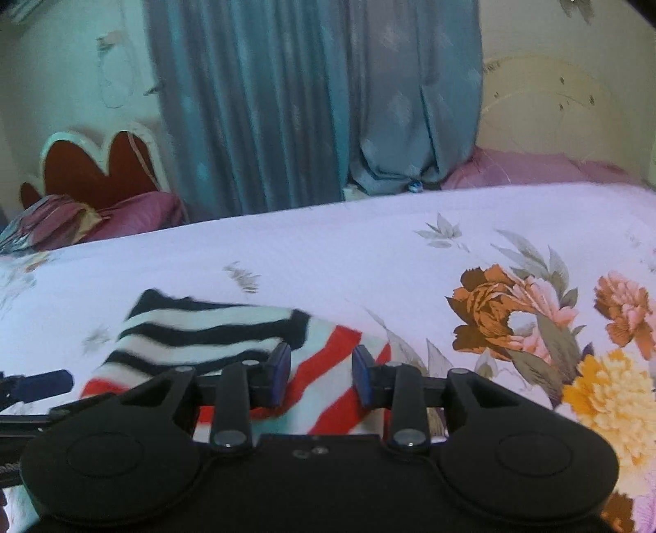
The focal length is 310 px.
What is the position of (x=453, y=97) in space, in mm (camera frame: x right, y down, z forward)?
(525, -740, 1005)

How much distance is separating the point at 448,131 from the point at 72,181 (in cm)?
200.2

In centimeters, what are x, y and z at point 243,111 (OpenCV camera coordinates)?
(-35.2, -73.1, 115.8)

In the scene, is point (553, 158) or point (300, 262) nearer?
point (300, 262)

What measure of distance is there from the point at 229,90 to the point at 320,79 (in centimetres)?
39.3

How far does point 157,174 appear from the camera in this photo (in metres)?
1.329

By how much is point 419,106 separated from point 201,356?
1.237m

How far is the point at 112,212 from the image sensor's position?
1.336 metres

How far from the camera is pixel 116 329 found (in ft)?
0.876

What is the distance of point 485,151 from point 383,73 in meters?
0.591

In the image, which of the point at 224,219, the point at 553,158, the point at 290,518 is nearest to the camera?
the point at 290,518

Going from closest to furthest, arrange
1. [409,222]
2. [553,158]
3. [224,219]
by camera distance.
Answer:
[409,222] < [224,219] < [553,158]

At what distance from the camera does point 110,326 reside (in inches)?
10.67

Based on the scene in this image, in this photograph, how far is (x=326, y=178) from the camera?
134.3 centimetres

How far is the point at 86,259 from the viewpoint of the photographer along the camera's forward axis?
1.324 ft

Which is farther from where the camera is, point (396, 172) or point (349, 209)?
point (396, 172)

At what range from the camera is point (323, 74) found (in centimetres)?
107.4

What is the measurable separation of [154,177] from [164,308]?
142.9 cm

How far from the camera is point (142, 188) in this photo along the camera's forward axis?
53.65 inches

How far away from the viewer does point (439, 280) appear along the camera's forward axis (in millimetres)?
270

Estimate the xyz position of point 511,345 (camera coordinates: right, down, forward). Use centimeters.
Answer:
(14.4, 5.1, 20.0)

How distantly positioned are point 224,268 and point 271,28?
1.163m

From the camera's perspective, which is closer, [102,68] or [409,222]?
[409,222]
